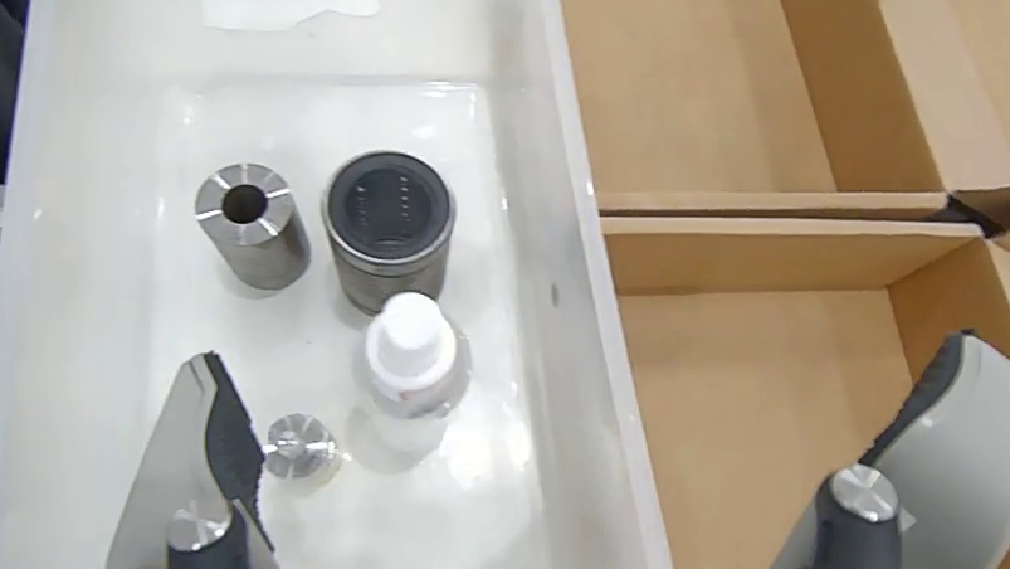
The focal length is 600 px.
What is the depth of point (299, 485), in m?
0.264
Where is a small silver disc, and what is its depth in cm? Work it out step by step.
Pixel: (299, 447)
Endpoints: (296, 482), (310, 415)
Span in the image = sqrt((310 - 296)**2 + (482 - 415)**2) = 68 px
Physical span ~ 2.5 cm
Distance = focal length * physical span / span in the image = 600 * 2.5 / 68 = 22.1 cm
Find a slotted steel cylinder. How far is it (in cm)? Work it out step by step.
Pixel: (249, 230)
Endpoints: (219, 252), (293, 198)
Span in the image = sqrt((293 - 219)**2 + (252 - 198)**2) = 92 px
Physical span ~ 3.7 cm
Distance = focal length * physical span / span in the image = 600 * 3.7 / 92 = 24.1 cm
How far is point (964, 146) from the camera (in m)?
0.351
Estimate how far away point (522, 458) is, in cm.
28.9
